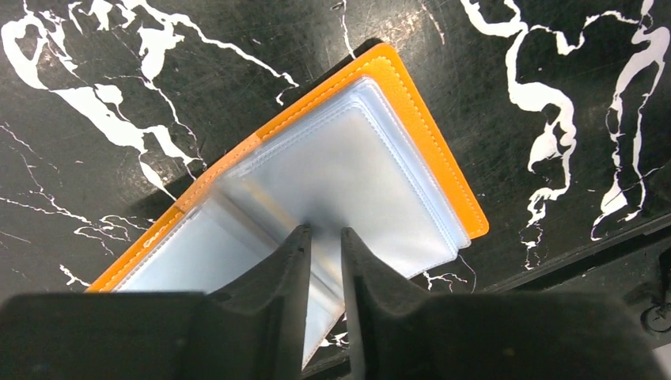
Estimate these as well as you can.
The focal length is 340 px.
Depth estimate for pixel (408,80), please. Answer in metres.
0.122 m
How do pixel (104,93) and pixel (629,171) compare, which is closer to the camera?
Pixel (104,93)
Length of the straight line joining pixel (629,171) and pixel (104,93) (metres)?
0.232 m
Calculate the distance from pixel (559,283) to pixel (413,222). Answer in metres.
0.135 m
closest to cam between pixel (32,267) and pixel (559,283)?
Pixel (32,267)
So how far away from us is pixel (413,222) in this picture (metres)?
0.149 m
